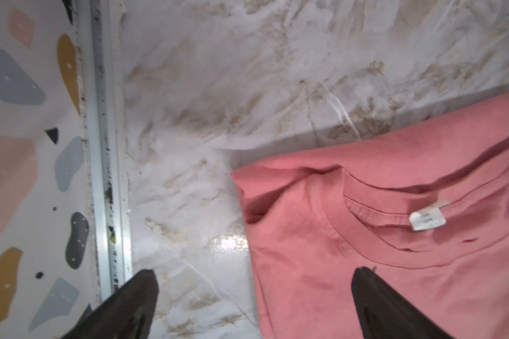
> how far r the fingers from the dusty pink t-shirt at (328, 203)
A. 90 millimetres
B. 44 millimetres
A.
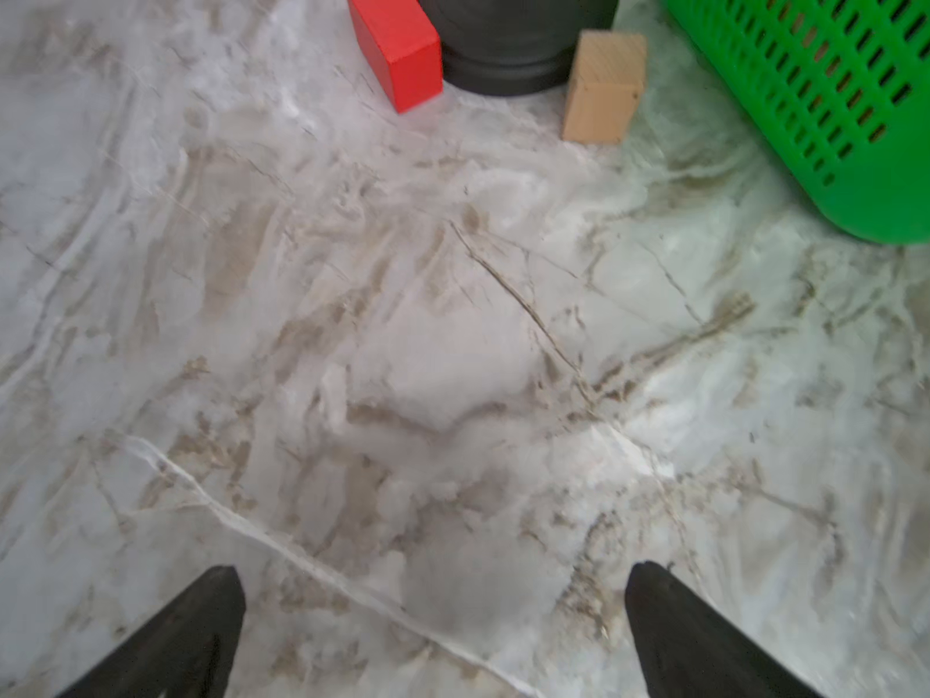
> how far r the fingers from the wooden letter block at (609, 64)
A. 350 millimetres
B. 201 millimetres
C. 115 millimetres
B.
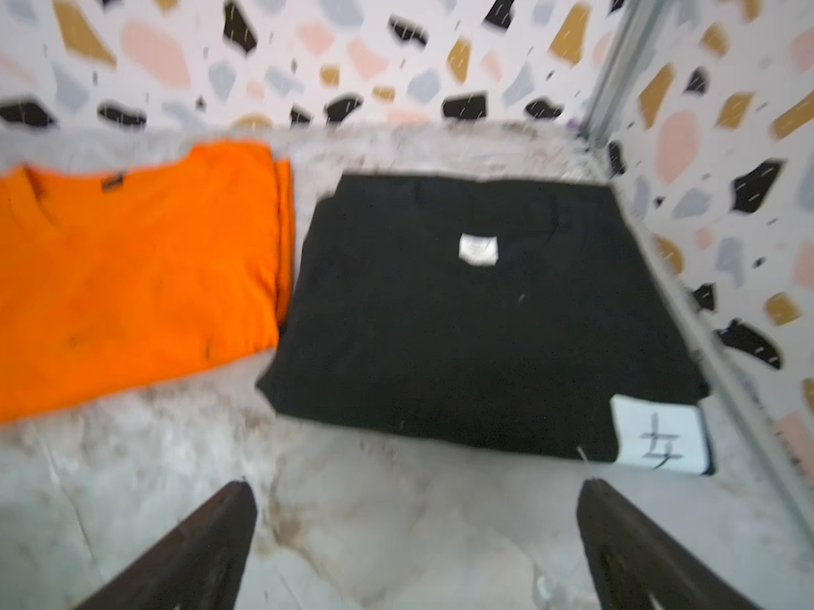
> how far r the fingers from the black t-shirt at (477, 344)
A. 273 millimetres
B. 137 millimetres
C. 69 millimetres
B.
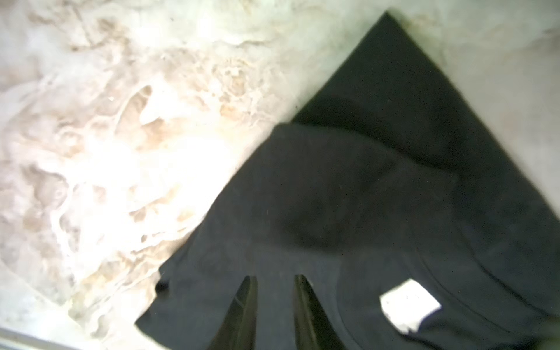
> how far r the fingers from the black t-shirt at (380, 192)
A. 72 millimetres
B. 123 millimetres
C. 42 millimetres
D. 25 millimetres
A.
